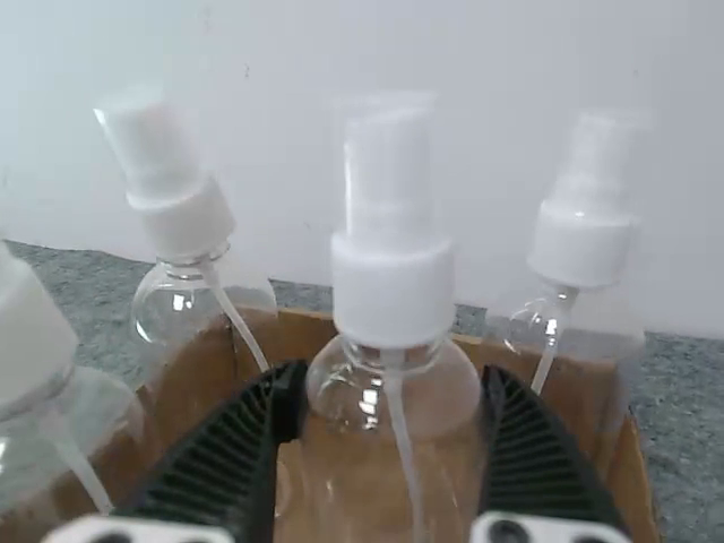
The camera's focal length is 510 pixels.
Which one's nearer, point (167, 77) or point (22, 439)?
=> point (22, 439)
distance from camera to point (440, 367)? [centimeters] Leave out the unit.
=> 10.2
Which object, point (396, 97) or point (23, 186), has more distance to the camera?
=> point (23, 186)
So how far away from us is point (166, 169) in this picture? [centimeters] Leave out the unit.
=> 12.6
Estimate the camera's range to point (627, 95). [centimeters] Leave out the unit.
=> 24.9
